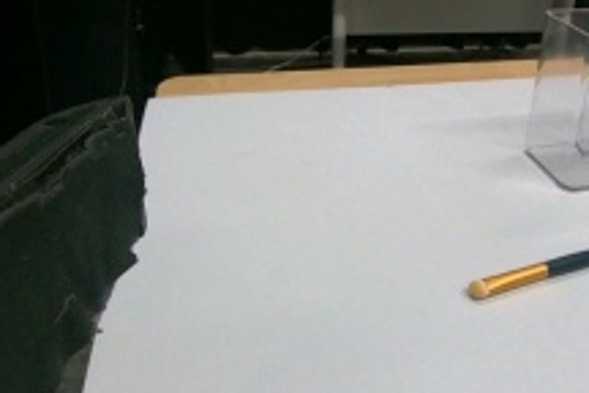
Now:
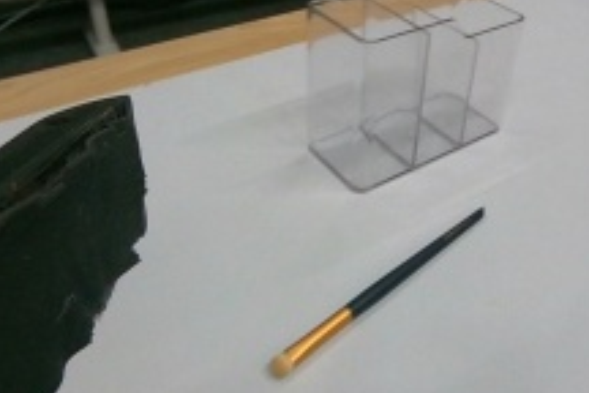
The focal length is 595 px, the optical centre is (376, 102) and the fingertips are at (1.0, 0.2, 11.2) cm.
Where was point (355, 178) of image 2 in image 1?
[566, 179]
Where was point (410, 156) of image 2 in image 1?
out of view
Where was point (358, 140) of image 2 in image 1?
[572, 153]
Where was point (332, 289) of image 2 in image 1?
[532, 251]
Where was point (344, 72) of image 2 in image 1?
[566, 104]
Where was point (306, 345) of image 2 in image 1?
[503, 280]
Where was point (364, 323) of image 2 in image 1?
[559, 283]
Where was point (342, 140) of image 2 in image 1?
[557, 150]
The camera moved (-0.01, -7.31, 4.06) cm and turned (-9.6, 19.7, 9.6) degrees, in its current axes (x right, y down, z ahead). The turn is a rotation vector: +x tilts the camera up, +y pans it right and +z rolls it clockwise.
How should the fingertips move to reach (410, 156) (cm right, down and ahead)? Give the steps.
Same point in image 1: out of view, so can't triangulate
Estimated depth ≈ 36.8 cm
Right of the camera = (x - centre x) · depth / focal length = (410 - 376) · 36.8 / 595 = 2.1 cm
Down from the camera = (y - centre y) · depth / focal length = (156 - 102) · 36.8 / 595 = 3.3 cm
Offset = (right, down, depth) - fingertips = (2.1, 3.3, 36.8) - (1.0, 0.2, 11.2) = (1.1, 3.1, 25.6) cm
If I closed now, would that point be between the fingertips? no
